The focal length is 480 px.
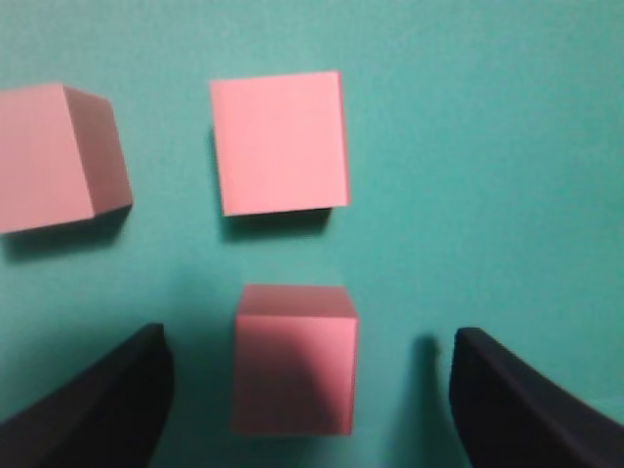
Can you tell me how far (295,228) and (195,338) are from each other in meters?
0.045

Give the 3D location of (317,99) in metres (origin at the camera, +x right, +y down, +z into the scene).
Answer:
(0.001, -0.026, 0.109)

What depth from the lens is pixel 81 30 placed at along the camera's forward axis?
13.0 cm

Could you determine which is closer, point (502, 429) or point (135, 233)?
point (502, 429)

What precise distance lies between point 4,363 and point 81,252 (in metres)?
0.041

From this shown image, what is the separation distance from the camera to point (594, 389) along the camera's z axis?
159mm

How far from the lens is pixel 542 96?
143mm

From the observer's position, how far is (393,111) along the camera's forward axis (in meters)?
0.140

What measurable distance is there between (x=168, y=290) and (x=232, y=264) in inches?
0.80

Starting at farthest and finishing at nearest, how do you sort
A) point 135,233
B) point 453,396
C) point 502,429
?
point 135,233
point 453,396
point 502,429

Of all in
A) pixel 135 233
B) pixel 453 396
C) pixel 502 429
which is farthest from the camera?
pixel 135 233

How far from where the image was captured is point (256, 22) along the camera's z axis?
5.24 inches

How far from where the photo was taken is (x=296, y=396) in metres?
0.117

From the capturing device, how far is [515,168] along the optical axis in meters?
0.145

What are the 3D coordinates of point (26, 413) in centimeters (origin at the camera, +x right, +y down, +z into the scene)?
(-4.6, 3.1, 7.7)

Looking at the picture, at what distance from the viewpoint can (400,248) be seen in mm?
145

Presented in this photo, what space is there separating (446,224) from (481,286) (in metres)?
0.023

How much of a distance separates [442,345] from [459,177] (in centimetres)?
5.3

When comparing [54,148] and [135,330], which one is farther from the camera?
[135,330]

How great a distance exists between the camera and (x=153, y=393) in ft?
0.342

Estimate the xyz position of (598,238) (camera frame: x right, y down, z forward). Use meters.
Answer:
(0.089, 0.007, 0.151)

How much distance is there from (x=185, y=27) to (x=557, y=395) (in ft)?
0.405

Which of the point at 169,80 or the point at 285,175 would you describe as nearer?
the point at 285,175
